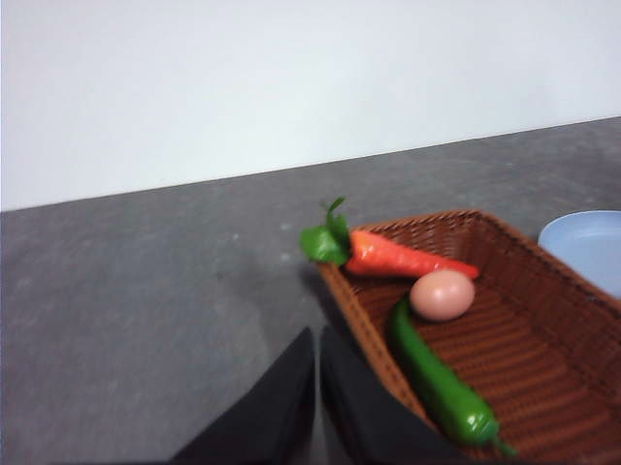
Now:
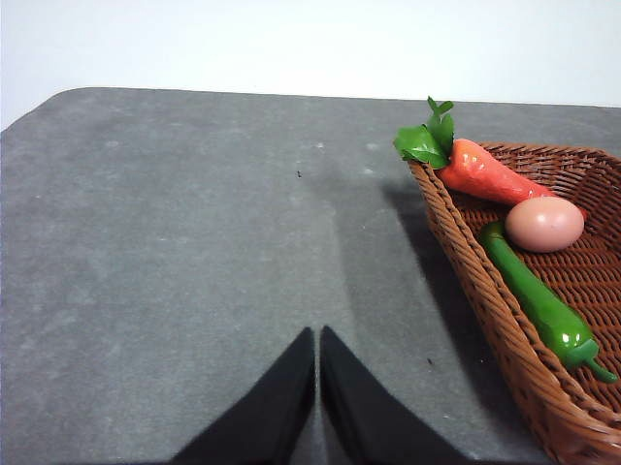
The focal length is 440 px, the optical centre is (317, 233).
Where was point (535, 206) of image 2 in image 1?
[431, 283]
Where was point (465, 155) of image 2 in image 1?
[362, 247]
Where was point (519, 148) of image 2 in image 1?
[410, 222]
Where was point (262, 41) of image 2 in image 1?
[161, 138]
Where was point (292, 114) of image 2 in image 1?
[204, 205]
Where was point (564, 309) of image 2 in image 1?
[464, 392]
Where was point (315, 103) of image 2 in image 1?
[225, 186]
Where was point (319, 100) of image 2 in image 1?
[228, 182]
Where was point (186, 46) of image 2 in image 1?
[85, 156]
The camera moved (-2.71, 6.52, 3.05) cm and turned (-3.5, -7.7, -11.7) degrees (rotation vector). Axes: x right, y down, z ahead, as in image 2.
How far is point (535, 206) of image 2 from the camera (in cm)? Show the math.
In image 1: (431, 283)
Lens distortion: small
With the camera's turn undone = (431, 283) rotated by (3.5, 7.7, 11.7) degrees = (485, 287)
Disparity in y = 287 - 206 = 81 px
Pixels from centre = 287 - 233 = 54 px
Depth = (focal length * move down - pixels from centre * move ahead) / disparity = (440 * 6.52 - 54 * 3.05) / 81 = (2868.8 - 164.7) / 81 = 2704.1 / 81 = 33.4 cm
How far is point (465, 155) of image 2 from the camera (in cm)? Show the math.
In image 1: (362, 247)
Lens distortion: small
With the camera's turn undone = (362, 247) rotated by (3.5, 7.7, 11.7) degrees = (421, 235)
Disparity in y = 235 - 155 = 80 px
Pixels from centre = 235 - 233 = 2 px
Depth = (focal length * move down - pixels from centre * move ahead) / disparity = (440 * 6.52 - 2 * 3.05) / 80 = (2868.8 - 6.1) / 80 = 2862.7 / 80 = 35.8 cm
